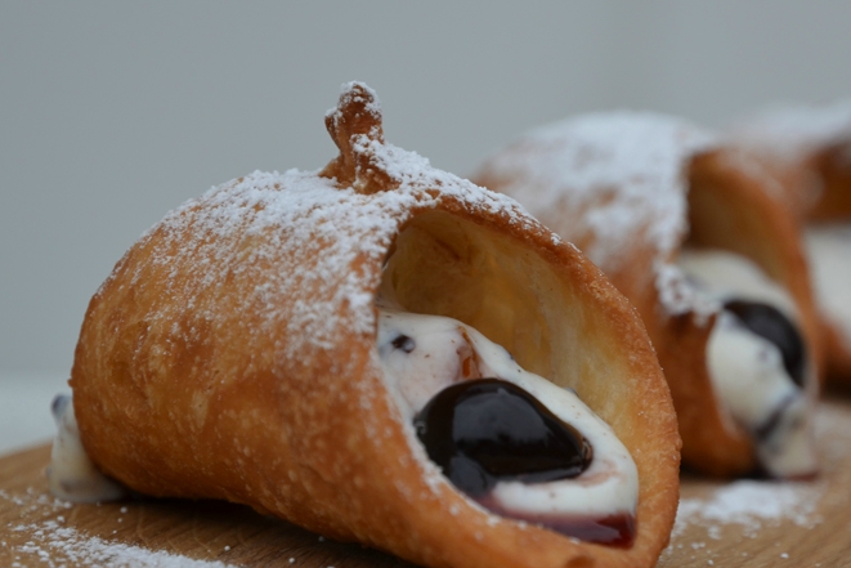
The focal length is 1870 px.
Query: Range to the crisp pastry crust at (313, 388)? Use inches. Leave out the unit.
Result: 9.5
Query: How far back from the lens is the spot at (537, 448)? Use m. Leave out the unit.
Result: 0.243
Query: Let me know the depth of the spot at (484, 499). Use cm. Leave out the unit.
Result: 24.1
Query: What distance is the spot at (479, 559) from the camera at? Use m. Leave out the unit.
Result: 0.232
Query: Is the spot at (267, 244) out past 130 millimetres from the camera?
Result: Yes
